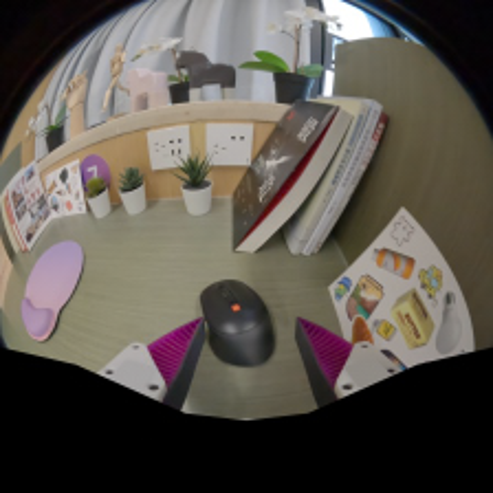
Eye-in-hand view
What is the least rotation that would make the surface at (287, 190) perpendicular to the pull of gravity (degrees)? 86
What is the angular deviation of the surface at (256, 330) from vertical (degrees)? 72
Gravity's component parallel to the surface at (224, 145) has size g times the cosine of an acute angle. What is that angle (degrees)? 2
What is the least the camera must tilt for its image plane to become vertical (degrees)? 43
